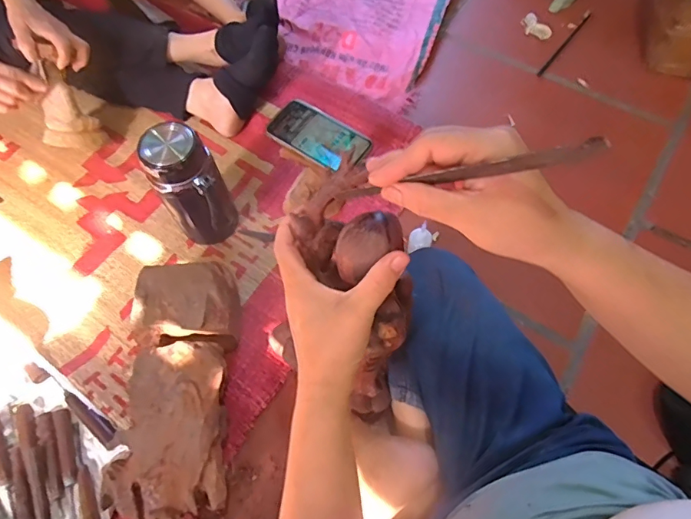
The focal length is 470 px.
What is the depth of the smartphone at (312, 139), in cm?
67.1
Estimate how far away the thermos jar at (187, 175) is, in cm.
71.6
